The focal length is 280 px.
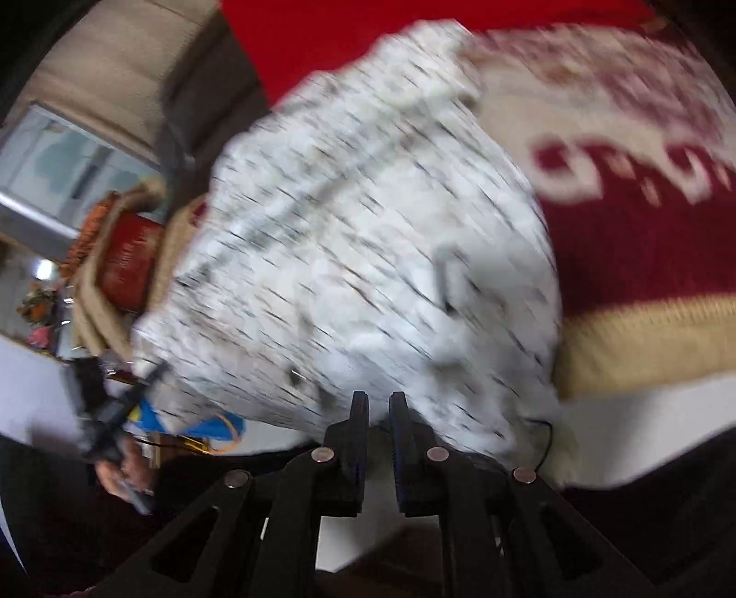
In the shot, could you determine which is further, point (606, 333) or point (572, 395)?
point (572, 395)

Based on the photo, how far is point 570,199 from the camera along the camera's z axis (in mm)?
119

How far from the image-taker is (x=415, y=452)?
91mm

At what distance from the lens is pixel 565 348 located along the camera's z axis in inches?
5.40

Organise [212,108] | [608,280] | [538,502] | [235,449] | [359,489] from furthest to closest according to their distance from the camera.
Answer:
[235,449] > [212,108] > [608,280] > [359,489] > [538,502]

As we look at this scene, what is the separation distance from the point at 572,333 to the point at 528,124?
0.14 meters

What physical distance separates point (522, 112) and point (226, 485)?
0.26 metres

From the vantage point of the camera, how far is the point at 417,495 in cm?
7.2

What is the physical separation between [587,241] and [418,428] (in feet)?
0.43

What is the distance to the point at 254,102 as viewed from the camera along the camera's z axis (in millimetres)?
465

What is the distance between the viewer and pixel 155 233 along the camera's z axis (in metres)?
0.68

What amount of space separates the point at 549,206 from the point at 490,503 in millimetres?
148

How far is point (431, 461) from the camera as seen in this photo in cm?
8.4

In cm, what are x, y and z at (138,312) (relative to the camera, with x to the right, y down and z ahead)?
(-72.1, -3.6, 64.8)

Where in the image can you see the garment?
(368,257)

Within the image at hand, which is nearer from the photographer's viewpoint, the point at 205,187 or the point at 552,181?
the point at 552,181

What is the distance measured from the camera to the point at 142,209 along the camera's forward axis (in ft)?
2.19

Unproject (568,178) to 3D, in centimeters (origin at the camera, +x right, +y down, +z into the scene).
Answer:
(11.5, -8.5, 12.0)
